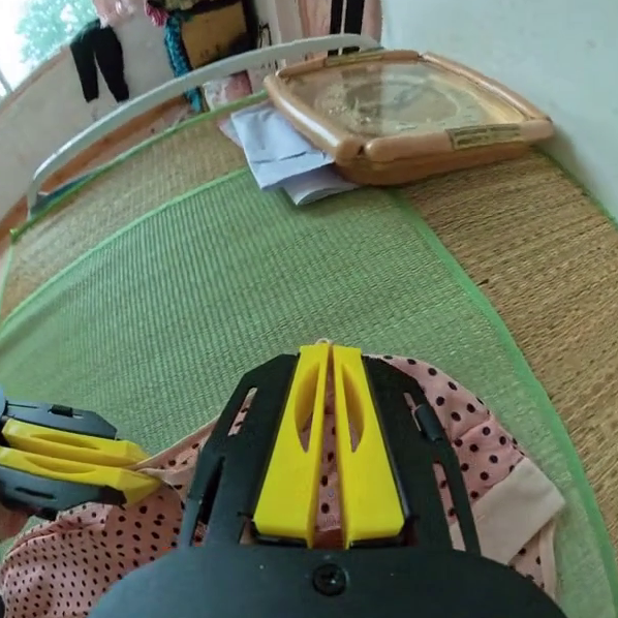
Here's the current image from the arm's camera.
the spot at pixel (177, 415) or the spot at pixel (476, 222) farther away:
the spot at pixel (476, 222)
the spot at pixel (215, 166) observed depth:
0.459 m
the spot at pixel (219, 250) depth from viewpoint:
0.356 m
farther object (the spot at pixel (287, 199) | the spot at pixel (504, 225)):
the spot at pixel (287, 199)
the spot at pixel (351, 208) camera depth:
0.351 m
